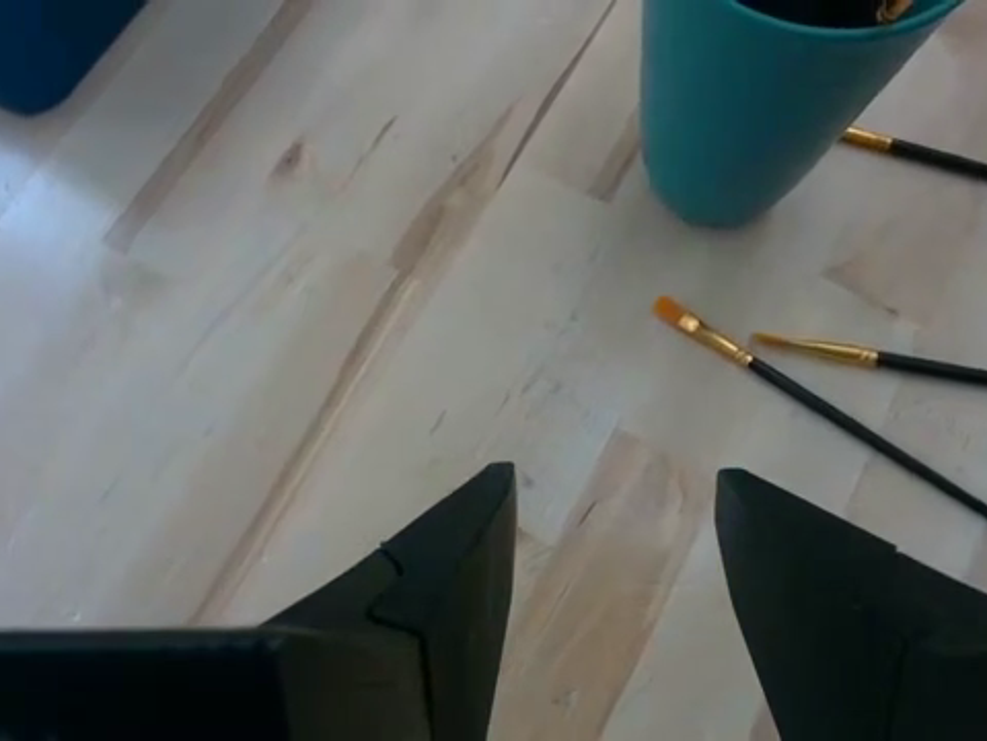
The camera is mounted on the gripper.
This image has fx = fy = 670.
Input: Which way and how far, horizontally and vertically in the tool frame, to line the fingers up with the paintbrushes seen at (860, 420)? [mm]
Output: 103 millimeters right; 44 millimeters down
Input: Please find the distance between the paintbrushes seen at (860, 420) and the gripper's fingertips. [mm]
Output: 172 millimeters
